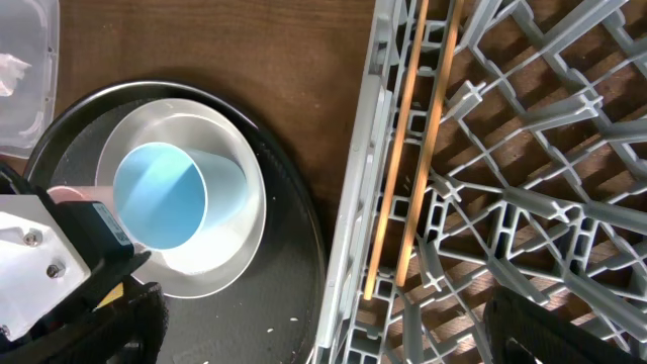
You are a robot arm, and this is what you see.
A curtain drawn sideways across the camera's view hides the blue cup at x=180, y=186 sooner than the chopstick at x=450, y=46. Was it drawn from the right or left? -> left
Suppose the blue cup at x=180, y=186 is to be moved into the chopstick at x=450, y=46's column of the photo. Is the needed shift toward the right? -> yes
Which side should I shove the grey rack at x=625, y=319 from, right or left, so it slides out of the frame across the more distant side edge? -> right
